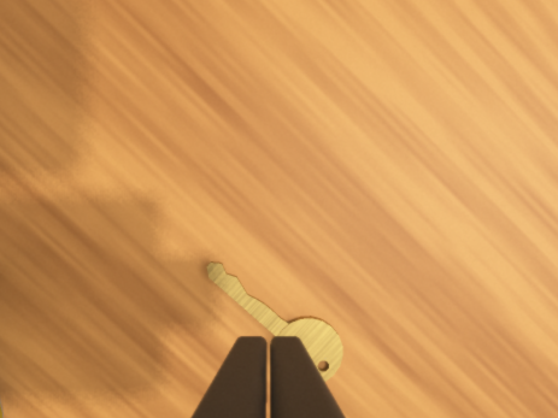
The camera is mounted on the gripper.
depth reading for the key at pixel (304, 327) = 0.199 m
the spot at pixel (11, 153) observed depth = 0.192 m
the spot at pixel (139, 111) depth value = 0.192 m
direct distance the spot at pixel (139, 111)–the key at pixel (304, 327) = 0.092 m
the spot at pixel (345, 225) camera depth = 0.199 m
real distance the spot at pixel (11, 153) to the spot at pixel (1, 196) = 0.015 m
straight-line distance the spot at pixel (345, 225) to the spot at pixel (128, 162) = 0.077 m
